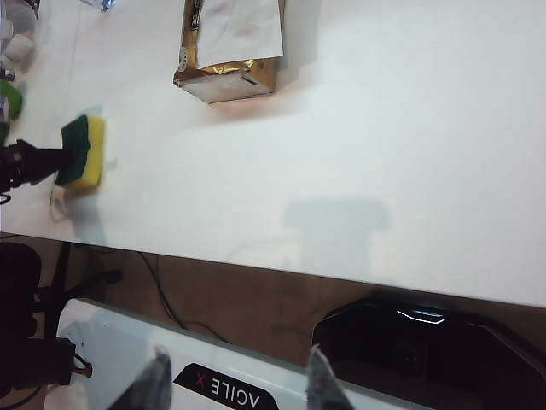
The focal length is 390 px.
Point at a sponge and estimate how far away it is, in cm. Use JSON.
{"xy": [84, 132], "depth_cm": 56.9}
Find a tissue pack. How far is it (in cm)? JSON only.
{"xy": [243, 79], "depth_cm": 37.2}
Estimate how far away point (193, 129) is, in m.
0.465
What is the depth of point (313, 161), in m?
0.358
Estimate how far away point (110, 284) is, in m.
1.967
